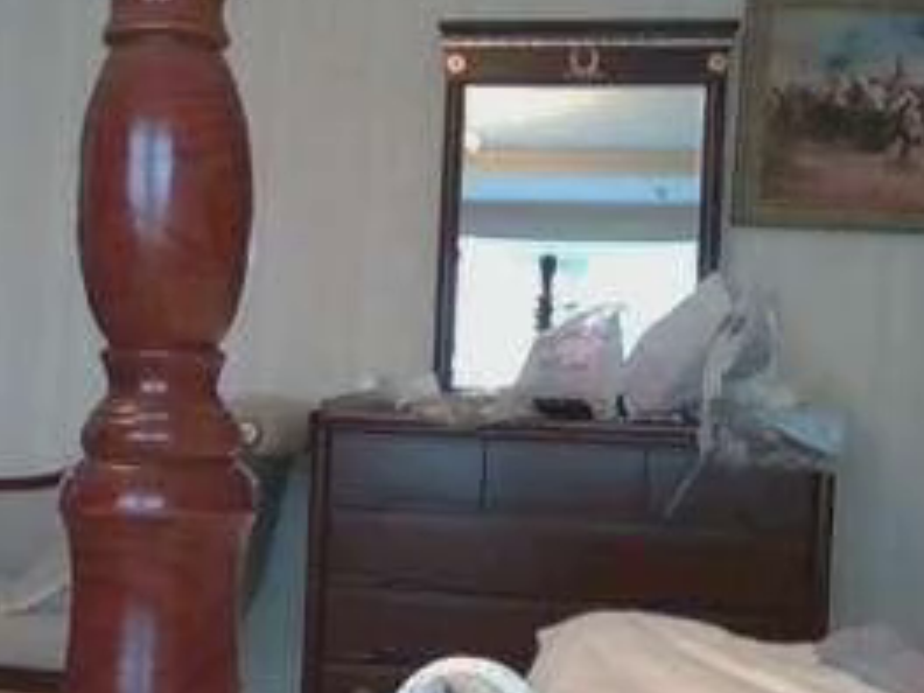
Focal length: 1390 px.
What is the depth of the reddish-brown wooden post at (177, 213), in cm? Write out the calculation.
Actual size ≈ 7.4 cm
Opposite edges: (79, 211), (250, 216)
Apparent size = √((250 − 79)² + (216 − 211)²) = 171 px
Distance from the camera = focal length × actual size ÷ apparent size = 1390 × 7.4 ÷ 171 = 60.2 cm
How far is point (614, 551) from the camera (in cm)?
302.2
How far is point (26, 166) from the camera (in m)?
3.774
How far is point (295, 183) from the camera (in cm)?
363.7
